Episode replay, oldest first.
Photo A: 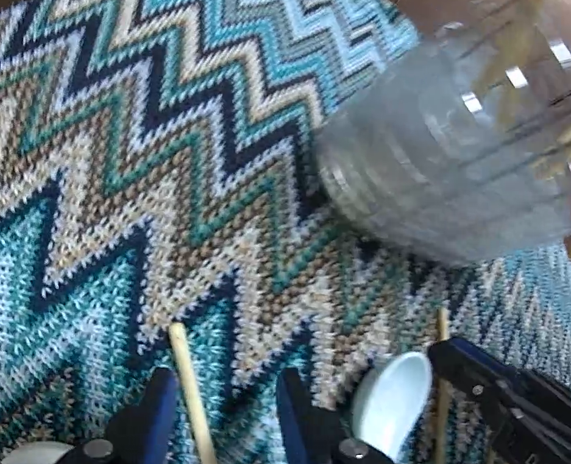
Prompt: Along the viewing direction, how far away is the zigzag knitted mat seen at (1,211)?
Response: Somewhere near 4.3 in.

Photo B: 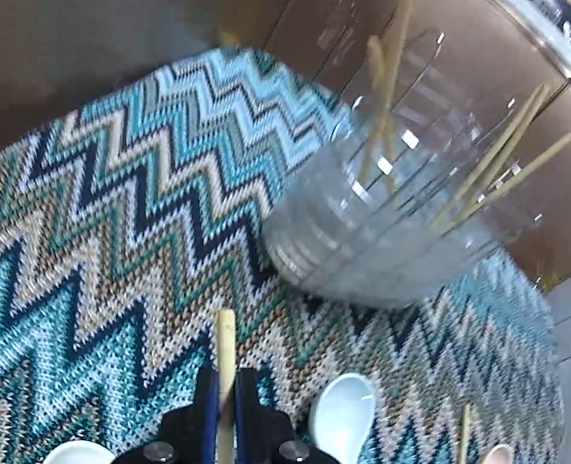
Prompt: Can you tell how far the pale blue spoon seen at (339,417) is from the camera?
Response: It's 7.6 in away.

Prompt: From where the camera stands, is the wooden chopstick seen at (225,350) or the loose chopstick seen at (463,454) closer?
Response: Pretty sure it's the wooden chopstick.

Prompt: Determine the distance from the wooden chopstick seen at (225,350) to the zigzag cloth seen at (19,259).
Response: Around 5.4 in, point to point.

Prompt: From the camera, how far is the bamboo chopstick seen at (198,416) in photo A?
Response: Roughly 4.8 in.

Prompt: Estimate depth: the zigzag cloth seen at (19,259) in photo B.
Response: 6.6 in, roughly.

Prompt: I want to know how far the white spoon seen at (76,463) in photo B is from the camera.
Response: That's 4.7 in.

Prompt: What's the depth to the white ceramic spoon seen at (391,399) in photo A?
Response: The depth is 6.0 in.

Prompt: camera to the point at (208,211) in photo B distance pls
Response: It's 9.8 in away.

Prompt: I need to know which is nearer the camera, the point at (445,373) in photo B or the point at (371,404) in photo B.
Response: That's the point at (371,404) in photo B.

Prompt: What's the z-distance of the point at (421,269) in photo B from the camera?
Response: Its depth is about 8.9 in.

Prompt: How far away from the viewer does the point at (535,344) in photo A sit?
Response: Estimated at 11.0 in.

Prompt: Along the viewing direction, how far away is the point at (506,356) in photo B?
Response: The camera is 13.2 in from the point at (506,356) in photo B.

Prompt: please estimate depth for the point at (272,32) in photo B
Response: Close to 18.5 in.

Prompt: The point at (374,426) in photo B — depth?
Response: About 8.6 in.

